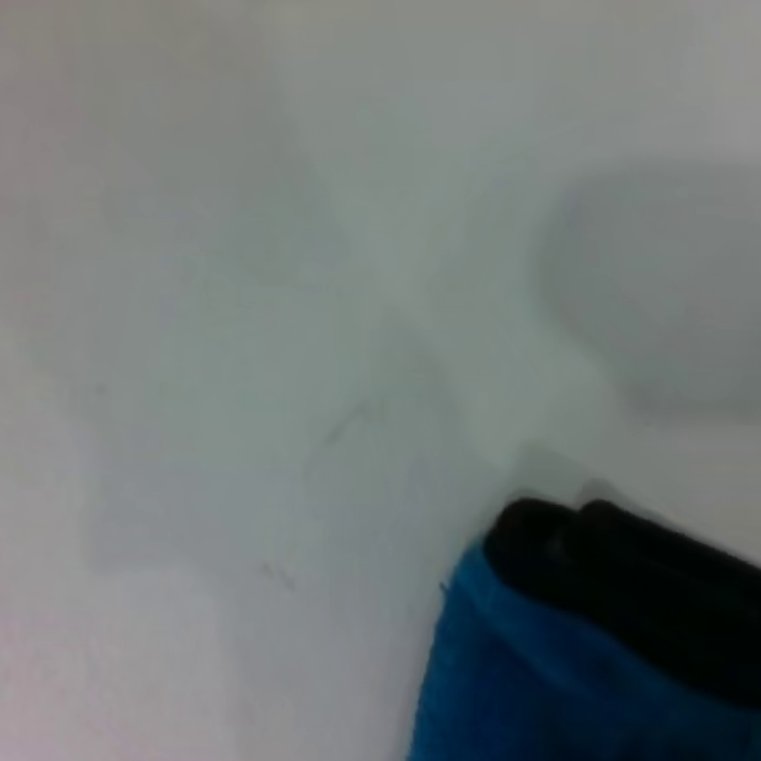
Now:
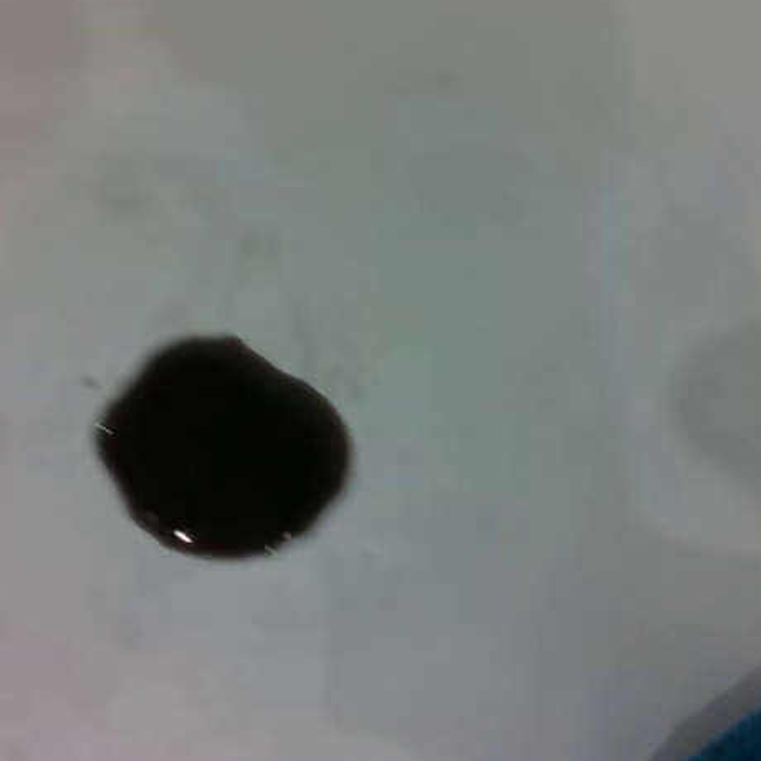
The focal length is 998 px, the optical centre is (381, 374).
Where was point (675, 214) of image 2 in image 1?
out of view
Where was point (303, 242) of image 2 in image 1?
out of view
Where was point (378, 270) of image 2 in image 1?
out of view
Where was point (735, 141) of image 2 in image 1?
out of view
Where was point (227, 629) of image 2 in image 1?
out of view
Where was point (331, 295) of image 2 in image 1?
out of view
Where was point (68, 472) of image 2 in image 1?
out of view
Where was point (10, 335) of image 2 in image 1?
out of view
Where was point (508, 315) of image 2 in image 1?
out of view
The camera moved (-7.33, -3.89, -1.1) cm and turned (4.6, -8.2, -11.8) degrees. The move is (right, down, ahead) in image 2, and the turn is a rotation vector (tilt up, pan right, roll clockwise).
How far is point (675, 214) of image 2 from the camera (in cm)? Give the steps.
Same point in image 1: out of view, so can't triangulate
Depth ≈ 20.9 cm
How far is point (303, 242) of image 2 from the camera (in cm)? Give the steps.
Same point in image 1: out of view, so can't triangulate
Depth ≈ 20.9 cm
